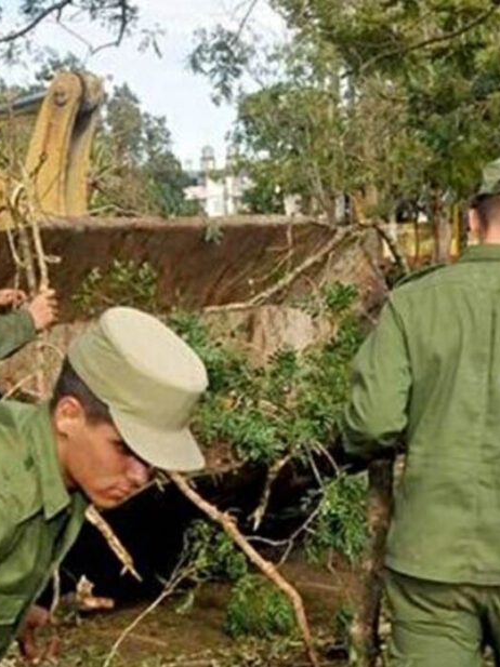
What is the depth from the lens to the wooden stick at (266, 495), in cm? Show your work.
Opposite edges: (289, 453), (252, 530)
Real span across the view: about 29.8 cm
Span in pixels = sqrt((289 - 252)^2 + (530 - 453)^2) = 85 px
Focal length: about 1630 px
Depth = focal length * real span / span in pixels = 1630 * 29.8 / 85 = 571.5 cm
